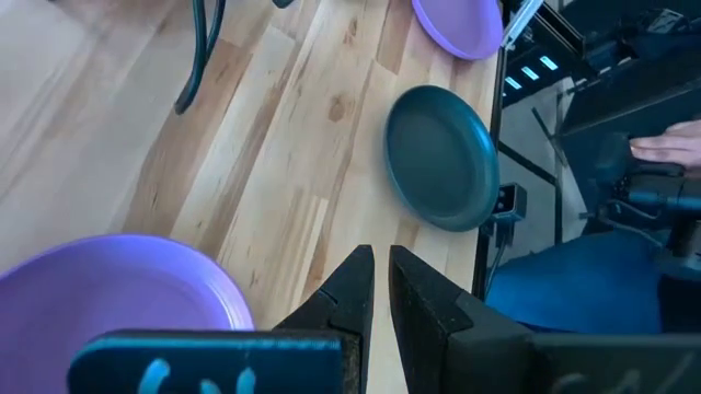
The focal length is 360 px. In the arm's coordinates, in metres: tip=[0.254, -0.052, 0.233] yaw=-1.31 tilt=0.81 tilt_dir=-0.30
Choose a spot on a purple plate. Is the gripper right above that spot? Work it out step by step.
Purple plate: at (113, 282)
Going straight down, the gripper lands at: (234, 293)
Gap right in the picture ≈ -0.088 m
Gap up in the picture ≈ 0.006 m
Picture right, in the arm's axes = (cos(yaw), sin(yaw)) = (cos(-1.31), sin(-1.31)) = (0.258, -0.966)
Picture up, in the arm's axes = (-sin(yaw), cos(yaw)) = (0.966, 0.258)
Move = gap right × picture right + gap up × picture up = -0.088 × (0.258, -0.966) + 0.006 × (0.966, 0.258) = (-0.017, 0.087) m
New position = tip + move = (0.254, -0.052) + (-0.017, 0.087) = (0.237, 0.035) m
Distance to move = √((-0.017)² + 0.087²) = 0.089 m
Lined up (within 0.02 m)? 0.089 ≥ 0.02, so no
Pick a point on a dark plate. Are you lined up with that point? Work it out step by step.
Dark plate: at (439, 148)
Going straight down, the gripper lands at: (234, 293)
Gap right in the picture ≈ 0.258 m
Gap up in the picture ≈ 0.202 m
Picture right, in the arm's axes = (cos(yaw), sin(yaw)) = (cos(-1.31), sin(-1.31)) = (0.258, -0.966)
Picture up, in the arm's axes = (-sin(yaw), cos(yaw)) = (0.966, 0.258)
Move = gap right × picture right + gap up × picture up = 0.258 × (0.258, -0.966) + 0.202 × (0.966, 0.258) = (0.262, -0.197) m
New position = tip + move = (0.254, -0.052) + (0.262, -0.197) = (0.516, -0.249) m
Distance to move = √(0.262² + (-0.197)²) = 0.328 m
Lined up (within 0.02 m)? 0.328 ≥ 0.02, so no
